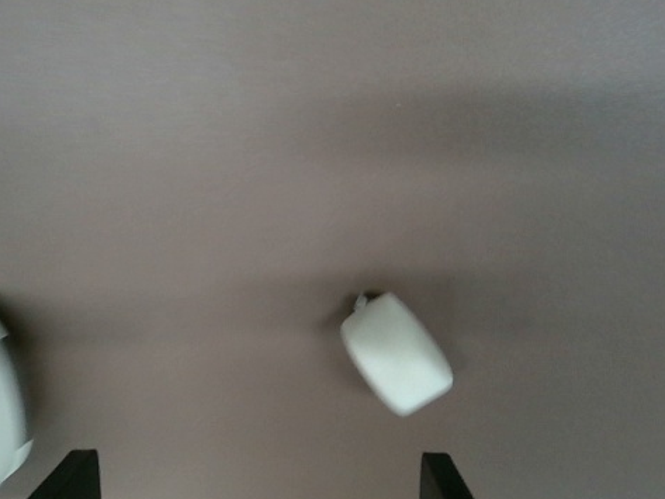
Operator: depth of the spot at pixel 208,498
Robot: 0.336 metres
Operator: How much larger is the depth of the spot at pixel 481,397 than that of the bun @ 397,352?
Robot: 0.047 metres
Operator: How long would a straight line from the spot at pixel 598,340 to the bun @ 397,352 be?
Robot: 0.126 metres
